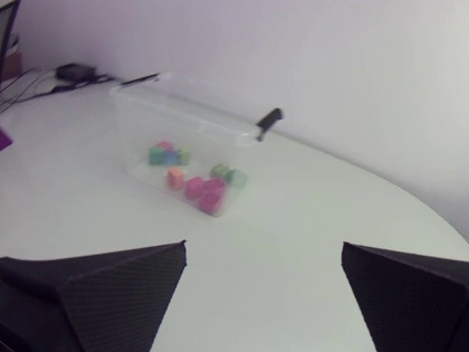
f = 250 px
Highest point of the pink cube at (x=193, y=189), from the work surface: 64 mm
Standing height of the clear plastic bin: 180 mm
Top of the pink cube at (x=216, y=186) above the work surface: 76 mm
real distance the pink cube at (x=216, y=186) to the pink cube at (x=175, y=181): 82 mm
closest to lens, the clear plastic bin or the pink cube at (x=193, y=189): the clear plastic bin
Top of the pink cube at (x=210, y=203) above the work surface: 45 mm
